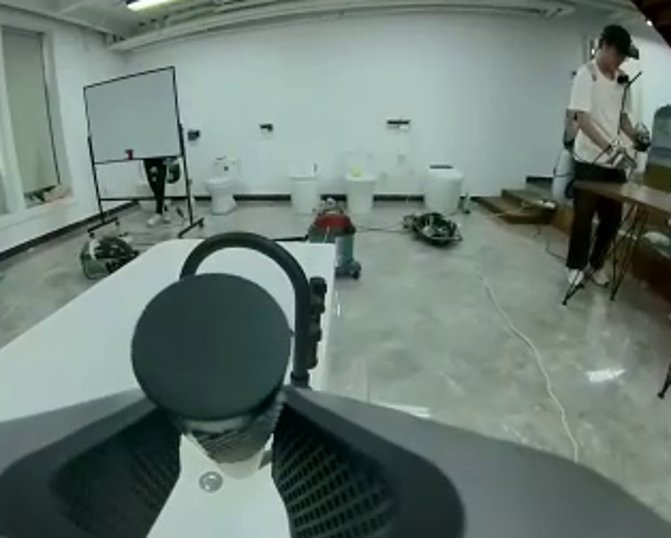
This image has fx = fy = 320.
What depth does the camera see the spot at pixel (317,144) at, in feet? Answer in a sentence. It's 14.2 feet away.
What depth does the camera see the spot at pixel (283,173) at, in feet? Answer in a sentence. It's 14.8 feet away.
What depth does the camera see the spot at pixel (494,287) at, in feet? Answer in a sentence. It's 7.5 feet away.
